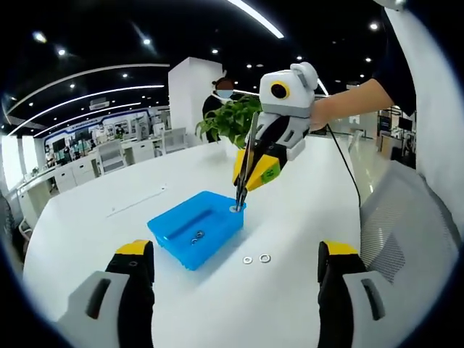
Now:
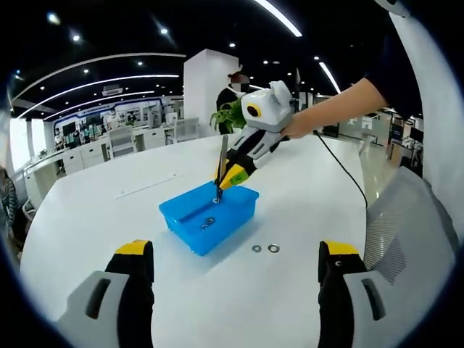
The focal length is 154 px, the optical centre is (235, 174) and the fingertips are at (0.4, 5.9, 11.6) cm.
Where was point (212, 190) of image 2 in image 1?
[201, 202]
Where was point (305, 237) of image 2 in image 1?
[297, 244]
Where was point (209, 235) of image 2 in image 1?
[199, 249]
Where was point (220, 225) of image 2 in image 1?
[210, 238]
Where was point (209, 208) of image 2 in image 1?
[198, 221]
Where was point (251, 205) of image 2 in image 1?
[240, 216]
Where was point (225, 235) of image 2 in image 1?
[216, 249]
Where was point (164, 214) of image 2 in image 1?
[153, 231]
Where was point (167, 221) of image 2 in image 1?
[156, 238]
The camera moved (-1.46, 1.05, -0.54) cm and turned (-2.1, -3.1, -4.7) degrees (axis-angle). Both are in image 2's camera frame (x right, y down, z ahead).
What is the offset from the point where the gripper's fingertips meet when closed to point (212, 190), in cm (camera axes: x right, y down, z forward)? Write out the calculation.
Same point in image 1: (201, 202)
Lens distortion: small
Corrected for the turn = (201, 202) rotated by (2.1, 3.1, 4.7) degrees = (208, 193)
Disparity in x = 208 - 212 = -4 px, too small to triangulate
Depth ≈ 36.3 cm
Right of the camera = (x - centre x) * depth / focal length = (212 - 235) * 36.3 / 154 = -5.4 cm
Down from the camera = (y - centre y) * depth / focal length = (190 - 174) * 36.3 / 154 = 3.8 cm
From the fingertips = (right, down, depth) - fingertips = (-5.4, 3.8, 36.3) - (0.4, 5.9, 11.6) = (-5.8, -2.1, 24.7) cm
Is that point where the fingertips would close? no
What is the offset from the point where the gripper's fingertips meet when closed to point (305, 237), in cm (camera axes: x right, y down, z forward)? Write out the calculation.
Same point in image 1: (297, 244)
Lens distortion: too large to triangulate
Depth ≈ 25.0 cm
Right of the camera ≈ 13.3 cm
Down from the camera ≈ 11.8 cm
From the fingertips = (right, down, depth) - fingertips = (13.3, 11.8, 25.0) - (0.4, 5.9, 11.6) = (12.9, 5.9, 13.4) cm
Is that point where the fingertips would close? no
